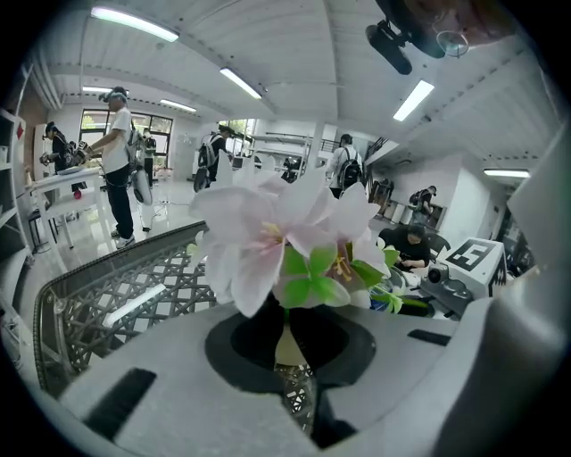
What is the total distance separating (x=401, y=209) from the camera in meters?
3.88

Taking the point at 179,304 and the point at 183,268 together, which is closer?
the point at 179,304

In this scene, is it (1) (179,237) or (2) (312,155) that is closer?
(1) (179,237)

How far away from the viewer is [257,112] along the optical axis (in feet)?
11.73

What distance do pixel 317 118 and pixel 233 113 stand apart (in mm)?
3001

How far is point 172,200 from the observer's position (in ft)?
7.56

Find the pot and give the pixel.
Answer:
(285,344)

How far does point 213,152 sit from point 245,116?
3.39 metres

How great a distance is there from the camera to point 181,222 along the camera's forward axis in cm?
159.5

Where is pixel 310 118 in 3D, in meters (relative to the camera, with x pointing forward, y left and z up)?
(3.330, -0.768, 3.253)

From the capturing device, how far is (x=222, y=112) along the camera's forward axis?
3.53 meters

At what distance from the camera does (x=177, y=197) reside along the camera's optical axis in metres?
2.50

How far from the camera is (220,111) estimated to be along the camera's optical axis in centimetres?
344.8

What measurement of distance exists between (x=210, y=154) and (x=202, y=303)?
2369mm

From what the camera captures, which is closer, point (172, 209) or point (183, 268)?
point (183, 268)

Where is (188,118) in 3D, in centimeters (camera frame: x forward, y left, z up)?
(375.2, 382.0, 432.4)

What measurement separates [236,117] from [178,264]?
578.1 centimetres

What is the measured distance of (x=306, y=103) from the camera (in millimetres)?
2707
